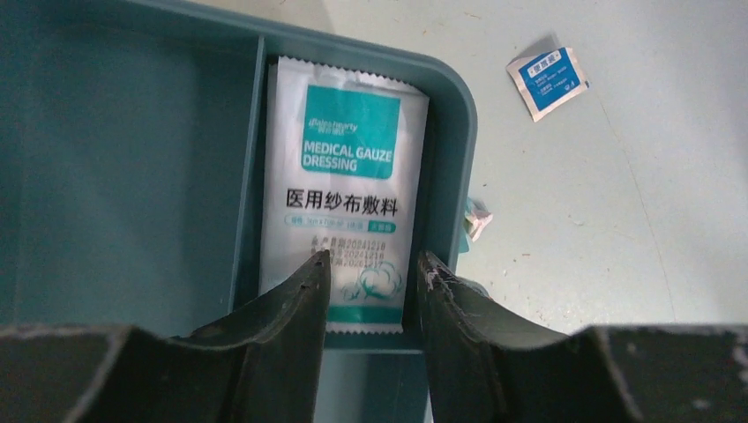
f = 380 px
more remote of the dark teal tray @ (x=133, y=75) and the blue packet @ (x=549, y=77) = The blue packet.
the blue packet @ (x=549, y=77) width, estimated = 4.9 centimetres.
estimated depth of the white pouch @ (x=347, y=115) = 14.3 centimetres.
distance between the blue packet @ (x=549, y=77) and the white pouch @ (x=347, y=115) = 20.6 centimetres.
